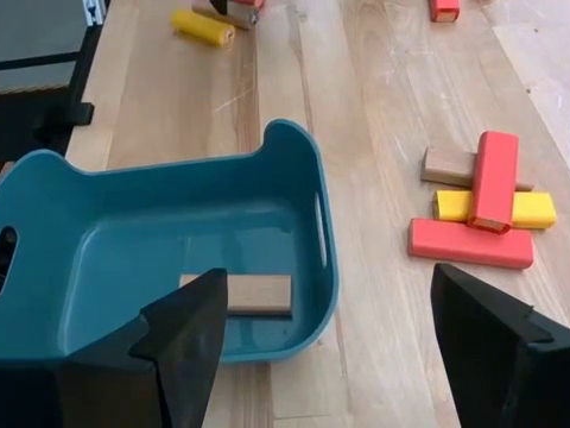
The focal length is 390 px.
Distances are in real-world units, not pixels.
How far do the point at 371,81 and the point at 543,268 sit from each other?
0.209m

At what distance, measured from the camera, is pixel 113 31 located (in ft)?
1.444

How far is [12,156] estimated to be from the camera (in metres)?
1.517

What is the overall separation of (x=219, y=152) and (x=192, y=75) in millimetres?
109

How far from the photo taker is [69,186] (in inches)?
10.52

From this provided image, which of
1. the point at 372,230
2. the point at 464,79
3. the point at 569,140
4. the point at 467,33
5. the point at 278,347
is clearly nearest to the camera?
the point at 278,347

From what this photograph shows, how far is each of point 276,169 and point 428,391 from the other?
0.551 feet

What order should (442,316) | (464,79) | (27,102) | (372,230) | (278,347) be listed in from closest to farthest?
(442,316), (278,347), (372,230), (464,79), (27,102)

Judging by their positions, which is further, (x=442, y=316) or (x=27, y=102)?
(x=27, y=102)

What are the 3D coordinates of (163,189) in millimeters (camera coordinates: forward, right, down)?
(282, -90, -18)

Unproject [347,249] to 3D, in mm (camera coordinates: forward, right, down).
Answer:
(277, 44, 25)

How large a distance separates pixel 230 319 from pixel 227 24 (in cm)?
31.3

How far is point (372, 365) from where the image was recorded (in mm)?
236

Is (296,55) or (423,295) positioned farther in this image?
(296,55)

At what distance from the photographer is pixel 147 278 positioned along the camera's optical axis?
276 mm

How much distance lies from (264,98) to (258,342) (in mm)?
223

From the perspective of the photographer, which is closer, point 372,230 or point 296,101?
point 372,230

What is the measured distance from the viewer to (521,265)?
0.252m

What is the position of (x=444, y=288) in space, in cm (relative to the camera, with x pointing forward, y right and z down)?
(9.4, 3.9, 1.8)

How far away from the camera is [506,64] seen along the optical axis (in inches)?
13.93

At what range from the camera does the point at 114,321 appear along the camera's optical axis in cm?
26.1

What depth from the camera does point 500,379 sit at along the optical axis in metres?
0.071

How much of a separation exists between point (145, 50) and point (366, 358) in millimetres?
380
